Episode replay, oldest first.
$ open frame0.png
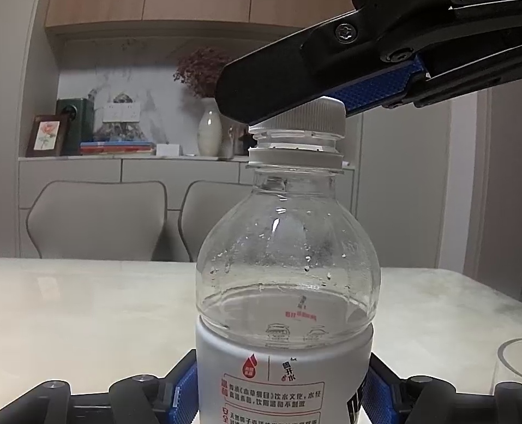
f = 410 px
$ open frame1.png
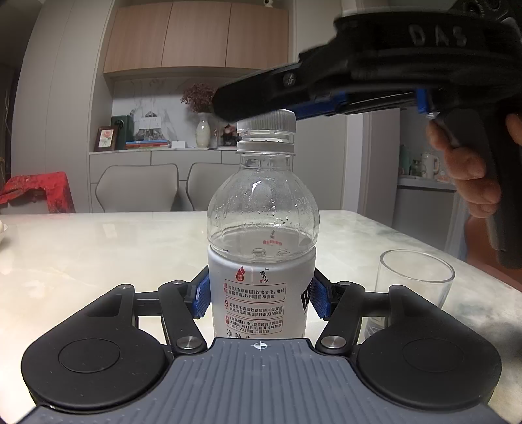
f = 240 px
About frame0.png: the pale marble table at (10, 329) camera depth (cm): 36
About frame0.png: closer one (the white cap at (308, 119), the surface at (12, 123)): white cap at (308, 119)
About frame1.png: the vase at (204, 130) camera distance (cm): 146
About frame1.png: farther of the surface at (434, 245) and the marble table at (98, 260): surface at (434, 245)
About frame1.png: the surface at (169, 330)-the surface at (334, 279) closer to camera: surface at (169, 330)
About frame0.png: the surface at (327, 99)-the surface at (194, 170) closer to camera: surface at (327, 99)
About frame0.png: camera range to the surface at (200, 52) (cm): 145
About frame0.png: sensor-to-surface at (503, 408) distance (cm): 7
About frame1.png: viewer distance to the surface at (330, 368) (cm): 5
